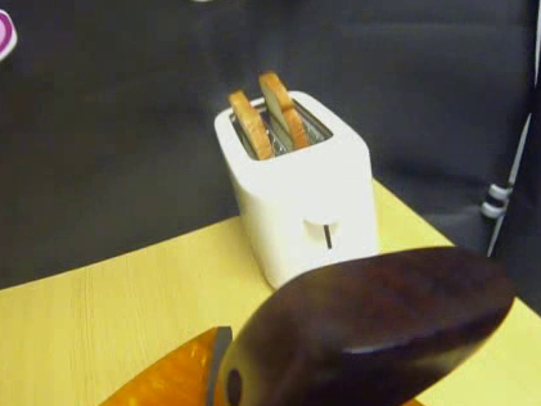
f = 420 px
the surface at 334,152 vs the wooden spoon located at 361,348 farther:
surface at 334,152
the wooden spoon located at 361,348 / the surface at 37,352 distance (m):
0.497
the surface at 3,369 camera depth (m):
0.387
